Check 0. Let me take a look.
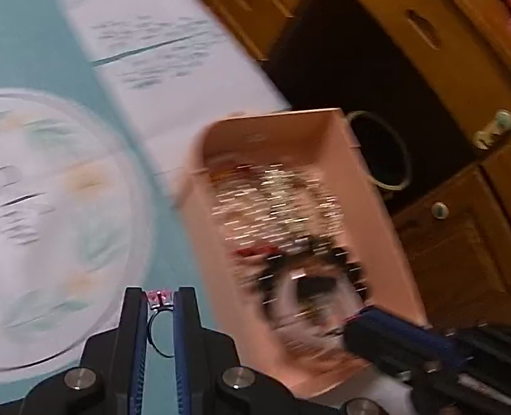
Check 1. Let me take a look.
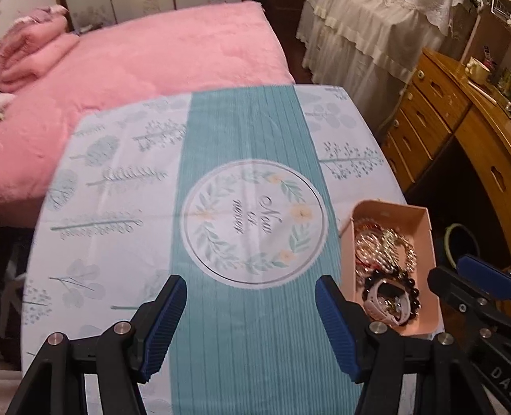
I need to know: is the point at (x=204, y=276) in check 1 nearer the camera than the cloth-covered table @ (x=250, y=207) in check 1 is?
Yes.

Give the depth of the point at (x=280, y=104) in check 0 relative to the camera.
Depth: 13.8 inches.

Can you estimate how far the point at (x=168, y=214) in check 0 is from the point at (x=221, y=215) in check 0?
They're about 1.4 inches apart.

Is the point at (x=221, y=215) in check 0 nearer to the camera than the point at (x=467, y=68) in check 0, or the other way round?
The closer one is the point at (x=221, y=215) in check 0.

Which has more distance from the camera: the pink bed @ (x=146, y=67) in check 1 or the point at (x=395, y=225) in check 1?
The pink bed @ (x=146, y=67) in check 1 is farther.

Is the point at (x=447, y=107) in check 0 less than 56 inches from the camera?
Yes.

